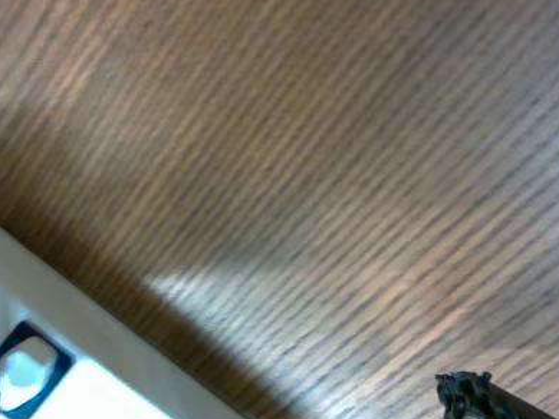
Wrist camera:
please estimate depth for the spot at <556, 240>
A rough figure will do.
It's roughly 0.11 metres from the lens.
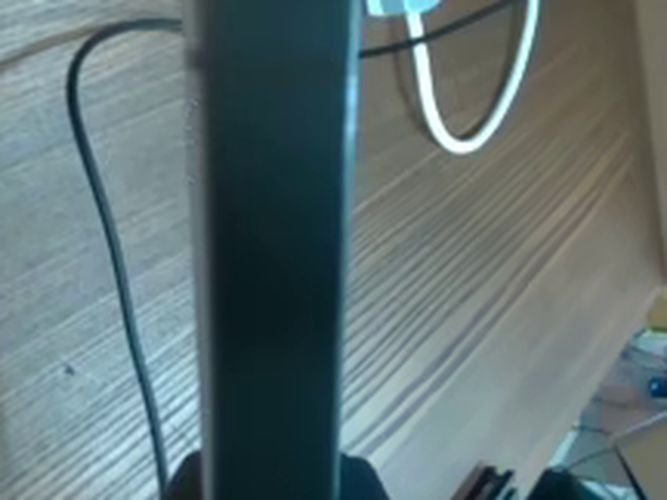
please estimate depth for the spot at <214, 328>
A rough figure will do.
It's roughly 0.06 metres from the lens.
